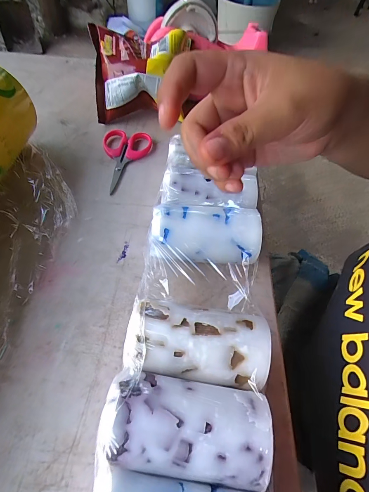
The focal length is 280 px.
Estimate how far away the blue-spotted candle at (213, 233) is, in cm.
25.7
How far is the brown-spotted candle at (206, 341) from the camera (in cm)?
20.3
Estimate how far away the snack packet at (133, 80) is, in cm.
36.6
